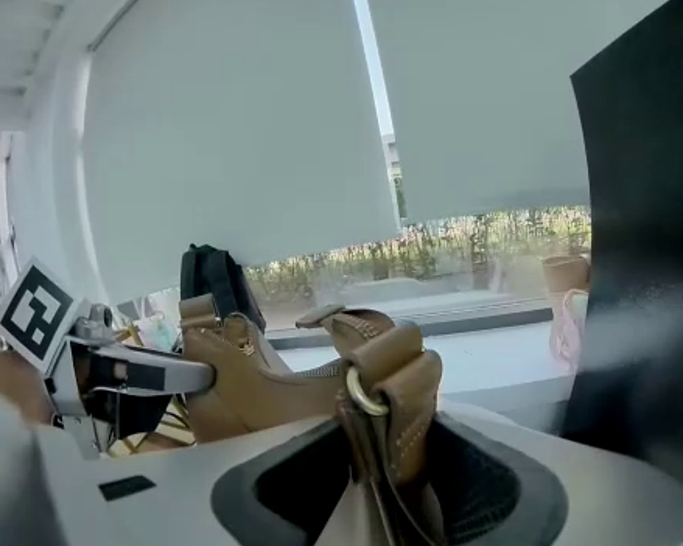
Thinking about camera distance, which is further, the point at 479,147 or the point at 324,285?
the point at 324,285

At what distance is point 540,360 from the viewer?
46.1cm

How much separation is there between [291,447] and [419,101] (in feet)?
2.422

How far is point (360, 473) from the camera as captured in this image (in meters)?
0.083

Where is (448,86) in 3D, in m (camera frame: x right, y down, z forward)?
(0.261, -0.518, 0.505)

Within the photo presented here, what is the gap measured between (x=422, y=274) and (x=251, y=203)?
73.4 cm

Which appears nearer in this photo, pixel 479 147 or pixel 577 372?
pixel 577 372

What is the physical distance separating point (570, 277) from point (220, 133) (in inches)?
46.16

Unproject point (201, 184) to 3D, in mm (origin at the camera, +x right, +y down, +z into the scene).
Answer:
(-515, -322, 806)

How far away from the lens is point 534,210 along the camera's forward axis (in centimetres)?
50.5

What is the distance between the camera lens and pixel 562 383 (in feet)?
1.242

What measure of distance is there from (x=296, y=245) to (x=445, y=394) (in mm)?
619

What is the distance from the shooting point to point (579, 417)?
31.0cm

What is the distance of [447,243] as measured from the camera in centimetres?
92.4

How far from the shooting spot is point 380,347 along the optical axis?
9.1cm

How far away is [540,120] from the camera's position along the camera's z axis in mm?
442

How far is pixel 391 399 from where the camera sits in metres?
0.078

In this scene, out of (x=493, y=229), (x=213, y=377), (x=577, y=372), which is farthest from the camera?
(x=493, y=229)

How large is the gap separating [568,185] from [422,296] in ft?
2.376

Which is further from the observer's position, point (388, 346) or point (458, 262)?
point (458, 262)

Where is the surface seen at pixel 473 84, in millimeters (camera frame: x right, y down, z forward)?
(326, -528, 482)

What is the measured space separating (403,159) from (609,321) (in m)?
0.611

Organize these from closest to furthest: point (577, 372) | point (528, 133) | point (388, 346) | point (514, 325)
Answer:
point (388, 346) → point (577, 372) → point (528, 133) → point (514, 325)
